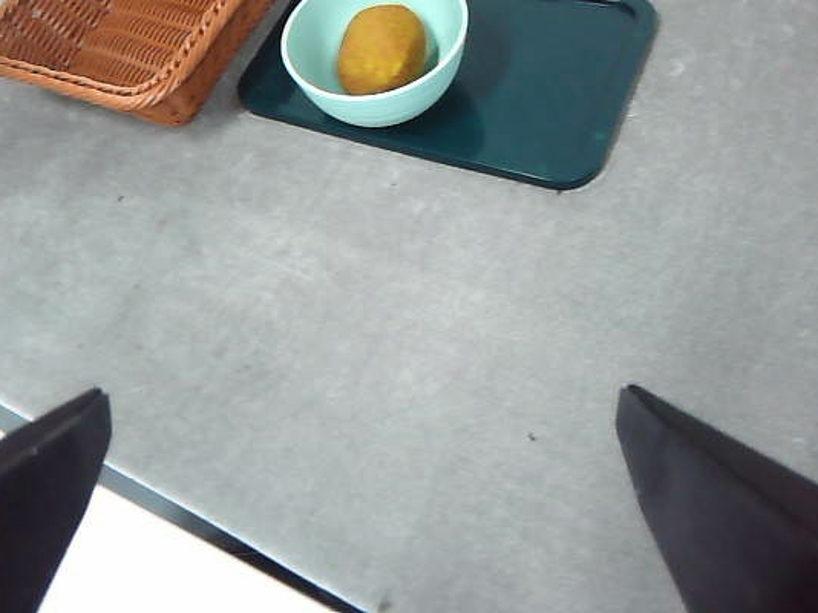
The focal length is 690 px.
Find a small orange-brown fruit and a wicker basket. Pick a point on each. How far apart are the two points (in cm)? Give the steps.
Small orange-brown fruit: pixel (382, 48), depth ≈ 44.1 cm
Wicker basket: pixel (107, 16), depth ≈ 58.4 cm
Offset in the image plane ≈ 23.7 cm
Depth offset = 58.4 - 44.1 = 14.3 cm
Distance = √(offset in the image plane² + depth offset²) = √(23.7² + 14.3²) = 27.7 cm
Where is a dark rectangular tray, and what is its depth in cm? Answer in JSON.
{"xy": [550, 62], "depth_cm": 46.5}
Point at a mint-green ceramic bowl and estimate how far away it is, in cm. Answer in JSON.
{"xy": [322, 62], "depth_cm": 47.8}
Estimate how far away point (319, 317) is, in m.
0.409
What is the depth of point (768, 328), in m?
0.352
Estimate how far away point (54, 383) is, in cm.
42.5
